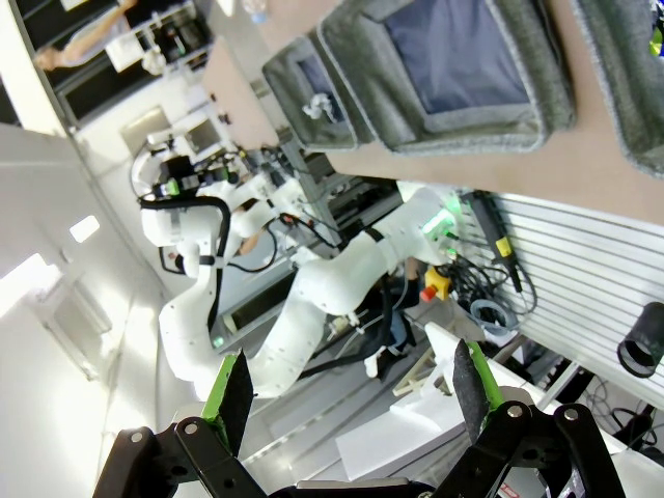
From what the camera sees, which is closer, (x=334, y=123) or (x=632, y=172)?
(x=632, y=172)

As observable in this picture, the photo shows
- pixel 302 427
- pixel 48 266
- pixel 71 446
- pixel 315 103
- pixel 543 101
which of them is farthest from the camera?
pixel 302 427

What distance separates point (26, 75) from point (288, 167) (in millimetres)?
5195

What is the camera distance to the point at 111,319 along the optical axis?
321.4 cm

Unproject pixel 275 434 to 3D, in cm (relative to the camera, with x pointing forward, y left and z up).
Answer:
(398.0, 62.6, -199.8)

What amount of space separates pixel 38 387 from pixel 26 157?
9.838 feet

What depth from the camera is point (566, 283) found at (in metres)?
0.652

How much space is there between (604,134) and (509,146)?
0.338 feet

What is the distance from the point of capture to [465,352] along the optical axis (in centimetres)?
12.7

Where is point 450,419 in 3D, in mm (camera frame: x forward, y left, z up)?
(906, -317, -425)

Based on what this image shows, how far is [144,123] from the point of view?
17.545 ft

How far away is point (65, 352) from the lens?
217.0 cm

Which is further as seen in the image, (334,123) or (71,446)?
(71,446)

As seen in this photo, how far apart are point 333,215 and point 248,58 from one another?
97.0 centimetres

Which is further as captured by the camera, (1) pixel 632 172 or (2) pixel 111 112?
(2) pixel 111 112

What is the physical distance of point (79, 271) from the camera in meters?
3.182

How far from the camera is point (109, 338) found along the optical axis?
2.943 meters

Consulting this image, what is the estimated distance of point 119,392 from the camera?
8.269 feet

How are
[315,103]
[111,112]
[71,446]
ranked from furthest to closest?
[111,112] > [71,446] > [315,103]

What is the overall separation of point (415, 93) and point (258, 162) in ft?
6.121

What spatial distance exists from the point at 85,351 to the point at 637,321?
314.9 centimetres

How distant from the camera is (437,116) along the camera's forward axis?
1.624 feet

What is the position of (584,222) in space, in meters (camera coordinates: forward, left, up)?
(0.530, -0.421, 0.059)
